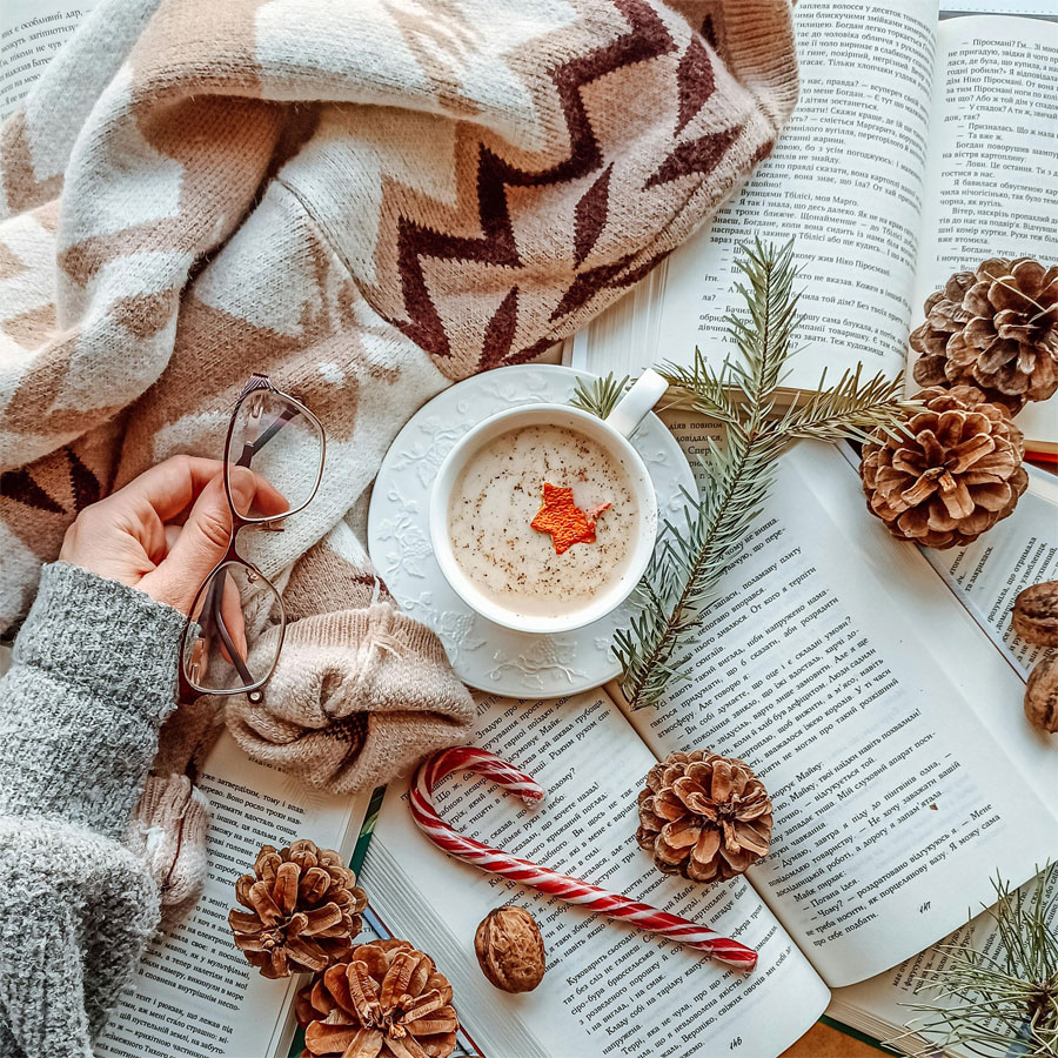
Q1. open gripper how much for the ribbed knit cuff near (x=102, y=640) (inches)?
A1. ~2.6 inches

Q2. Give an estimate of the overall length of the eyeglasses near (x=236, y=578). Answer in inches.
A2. ~5.3 inches

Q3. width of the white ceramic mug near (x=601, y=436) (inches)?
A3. ~3.8 inches

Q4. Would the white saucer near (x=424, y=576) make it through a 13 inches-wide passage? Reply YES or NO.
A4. YES

